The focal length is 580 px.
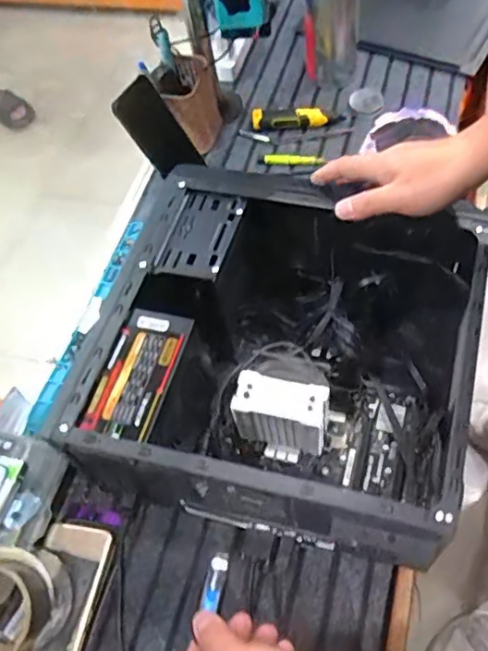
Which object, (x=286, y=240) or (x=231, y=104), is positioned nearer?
(x=286, y=240)

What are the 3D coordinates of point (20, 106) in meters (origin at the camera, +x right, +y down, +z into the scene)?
(-0.883, -0.871, 2.464)

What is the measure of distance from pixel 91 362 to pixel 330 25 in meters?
0.682

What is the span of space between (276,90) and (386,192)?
1.766ft

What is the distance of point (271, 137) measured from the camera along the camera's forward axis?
91.8 cm

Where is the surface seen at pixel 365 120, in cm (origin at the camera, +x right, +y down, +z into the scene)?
(19.4, -32.2, 91.8)

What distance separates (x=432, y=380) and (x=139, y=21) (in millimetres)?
2518

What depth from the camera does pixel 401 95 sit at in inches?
36.79

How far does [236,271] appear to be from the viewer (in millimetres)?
691

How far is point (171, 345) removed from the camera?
0.546 metres

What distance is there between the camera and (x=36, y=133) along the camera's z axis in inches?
100.12

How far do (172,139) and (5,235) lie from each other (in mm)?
1550

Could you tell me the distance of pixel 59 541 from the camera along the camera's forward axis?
613 mm

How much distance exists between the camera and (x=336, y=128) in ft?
3.007

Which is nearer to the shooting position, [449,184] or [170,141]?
[449,184]

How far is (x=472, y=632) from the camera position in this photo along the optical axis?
1.101 m

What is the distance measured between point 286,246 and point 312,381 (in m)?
0.216

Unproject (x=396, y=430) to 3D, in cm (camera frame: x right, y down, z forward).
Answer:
(16.7, 11.5, 61.6)

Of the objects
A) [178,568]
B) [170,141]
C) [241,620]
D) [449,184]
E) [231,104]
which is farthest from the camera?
[231,104]

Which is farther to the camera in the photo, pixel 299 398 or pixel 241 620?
pixel 299 398

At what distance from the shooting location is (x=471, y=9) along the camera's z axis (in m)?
1.048

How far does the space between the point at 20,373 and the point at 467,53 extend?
1604 millimetres

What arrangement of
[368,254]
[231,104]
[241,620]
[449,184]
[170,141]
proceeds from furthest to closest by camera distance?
1. [231,104]
2. [170,141]
3. [368,254]
4. [449,184]
5. [241,620]
